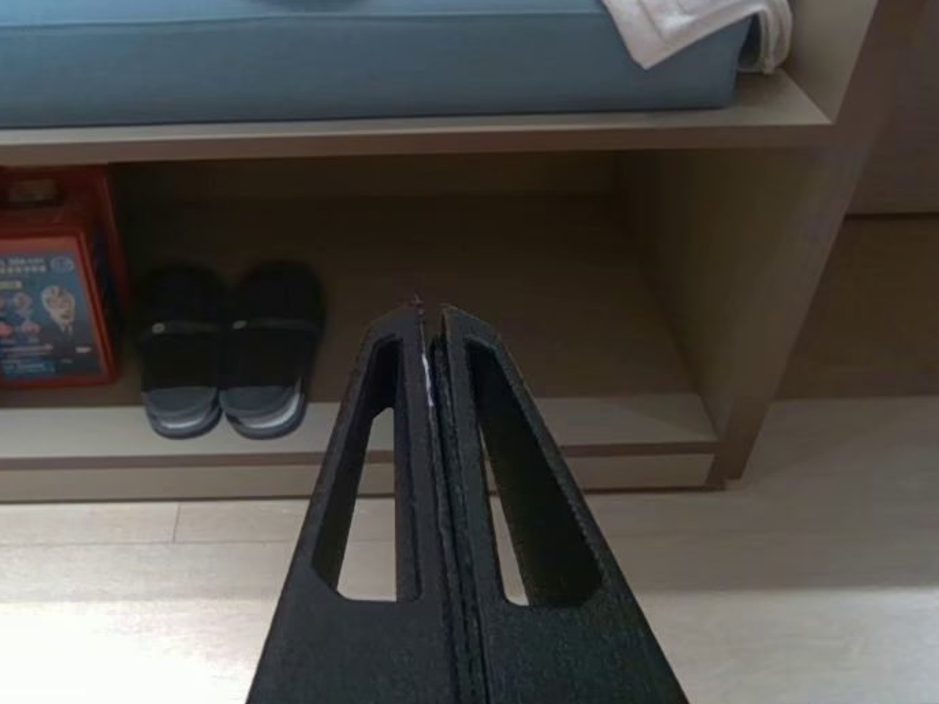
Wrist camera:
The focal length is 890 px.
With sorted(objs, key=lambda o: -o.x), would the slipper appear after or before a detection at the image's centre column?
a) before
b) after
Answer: b
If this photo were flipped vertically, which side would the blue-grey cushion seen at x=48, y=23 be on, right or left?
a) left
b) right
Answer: a
